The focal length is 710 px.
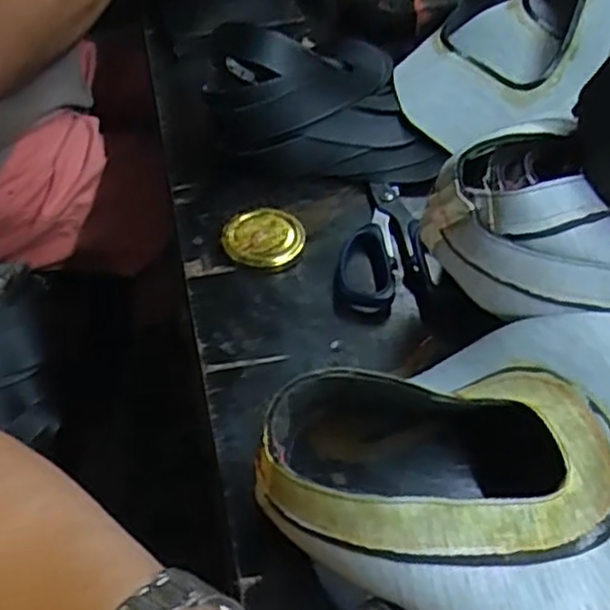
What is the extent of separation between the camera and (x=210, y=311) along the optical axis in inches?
17.87

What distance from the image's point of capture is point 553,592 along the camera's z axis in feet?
0.99

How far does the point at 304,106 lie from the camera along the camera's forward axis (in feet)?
1.65

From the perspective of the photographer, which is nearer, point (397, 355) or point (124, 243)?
point (397, 355)

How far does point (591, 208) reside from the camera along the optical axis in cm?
38.1

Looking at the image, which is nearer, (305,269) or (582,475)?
(582,475)

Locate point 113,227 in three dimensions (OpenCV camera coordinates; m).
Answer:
(-0.208, -0.083, 0.756)

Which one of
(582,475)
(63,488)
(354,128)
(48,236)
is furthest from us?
(48,236)

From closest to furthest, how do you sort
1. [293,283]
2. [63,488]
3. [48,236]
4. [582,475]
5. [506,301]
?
[63,488] < [582,475] < [506,301] < [293,283] < [48,236]

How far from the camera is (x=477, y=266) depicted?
1.242 ft

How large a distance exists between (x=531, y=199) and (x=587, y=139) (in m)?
0.06

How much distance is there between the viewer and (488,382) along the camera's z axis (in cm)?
38.2

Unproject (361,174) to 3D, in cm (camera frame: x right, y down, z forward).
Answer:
(4.1, -9.6, 52.7)

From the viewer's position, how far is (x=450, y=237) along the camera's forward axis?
38.3 cm

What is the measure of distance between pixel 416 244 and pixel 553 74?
21.0 centimetres

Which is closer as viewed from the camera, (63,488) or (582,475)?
(63,488)

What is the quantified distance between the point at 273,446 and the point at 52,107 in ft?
1.77

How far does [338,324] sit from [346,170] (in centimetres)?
13.7

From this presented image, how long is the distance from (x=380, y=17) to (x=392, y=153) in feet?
0.52

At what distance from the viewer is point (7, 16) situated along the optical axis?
557 mm

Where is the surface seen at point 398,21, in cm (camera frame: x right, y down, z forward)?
(7.8, -23.9, 61.1)

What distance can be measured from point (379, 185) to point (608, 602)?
1.033ft

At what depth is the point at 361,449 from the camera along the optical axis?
38.2cm
